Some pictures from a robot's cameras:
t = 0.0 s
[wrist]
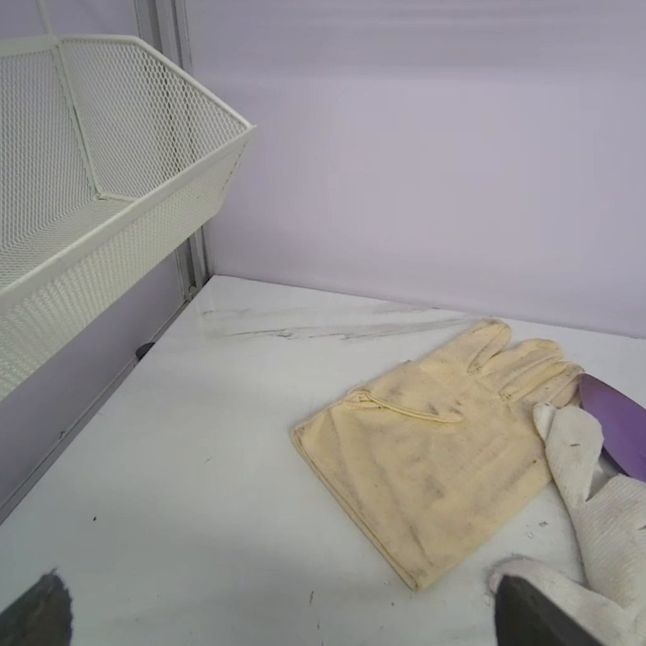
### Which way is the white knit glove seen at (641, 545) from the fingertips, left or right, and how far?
right: 19.7 cm

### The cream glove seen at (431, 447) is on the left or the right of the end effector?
right

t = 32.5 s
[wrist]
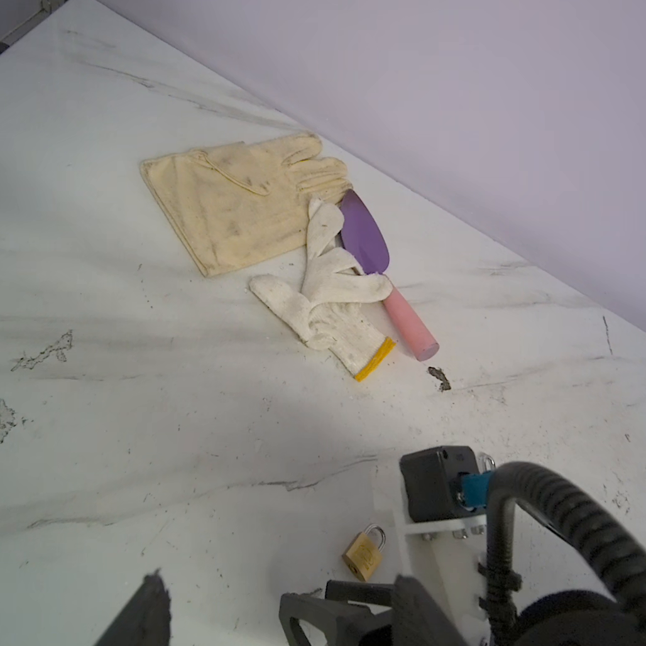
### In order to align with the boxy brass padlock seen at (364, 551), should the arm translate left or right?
right

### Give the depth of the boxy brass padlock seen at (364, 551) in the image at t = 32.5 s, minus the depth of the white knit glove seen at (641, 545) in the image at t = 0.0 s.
9.9 cm

